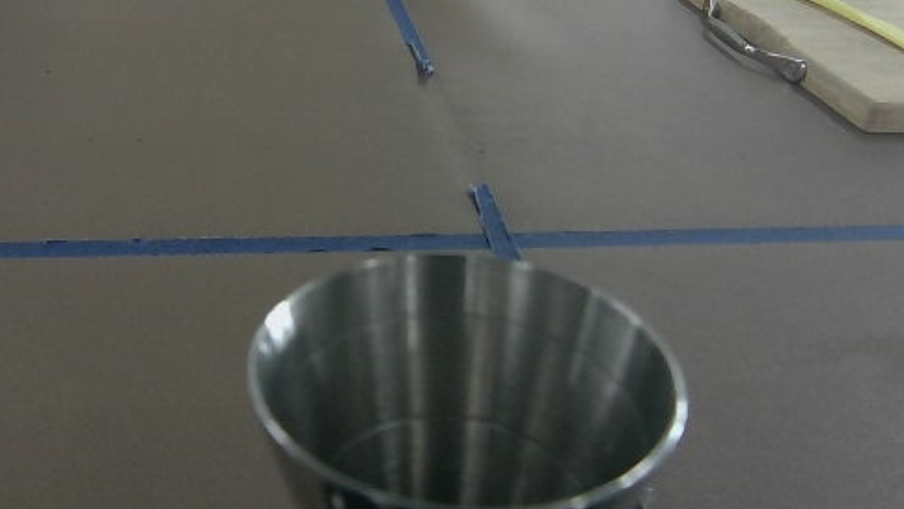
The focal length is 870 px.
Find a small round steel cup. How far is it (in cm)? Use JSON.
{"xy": [470, 433], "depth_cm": 20.0}
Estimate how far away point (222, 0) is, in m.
0.56
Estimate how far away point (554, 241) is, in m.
0.33
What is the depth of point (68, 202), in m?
0.34
